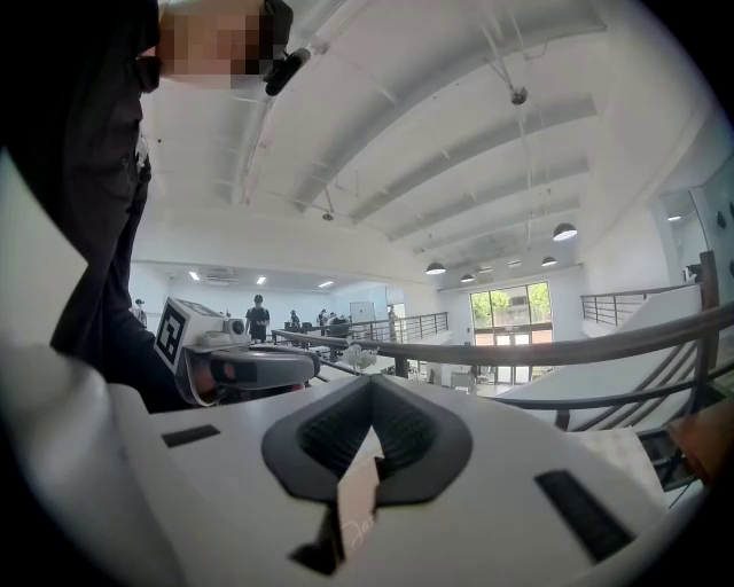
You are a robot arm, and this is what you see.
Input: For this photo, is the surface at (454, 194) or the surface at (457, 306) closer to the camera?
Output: surface at (454, 194)
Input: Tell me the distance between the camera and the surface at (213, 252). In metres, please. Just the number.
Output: 2.36
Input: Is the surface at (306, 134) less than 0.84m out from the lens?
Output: No
